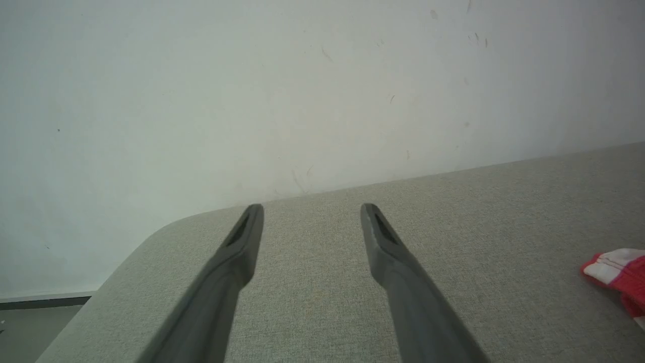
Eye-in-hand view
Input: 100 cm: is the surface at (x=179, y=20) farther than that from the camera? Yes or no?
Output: No
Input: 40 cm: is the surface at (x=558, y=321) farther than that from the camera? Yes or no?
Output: No
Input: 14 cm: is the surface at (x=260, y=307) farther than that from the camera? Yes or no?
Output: Yes
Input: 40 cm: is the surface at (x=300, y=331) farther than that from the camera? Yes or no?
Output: No
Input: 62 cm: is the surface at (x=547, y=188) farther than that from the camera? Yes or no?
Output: No
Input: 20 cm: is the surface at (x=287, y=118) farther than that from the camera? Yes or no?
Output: Yes
